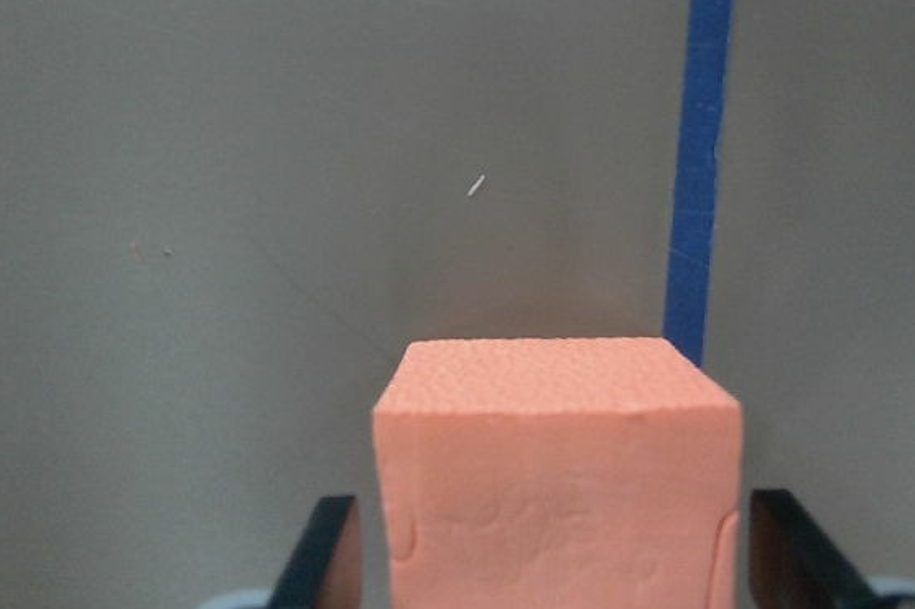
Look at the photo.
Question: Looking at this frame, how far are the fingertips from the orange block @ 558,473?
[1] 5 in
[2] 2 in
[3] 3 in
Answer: 2

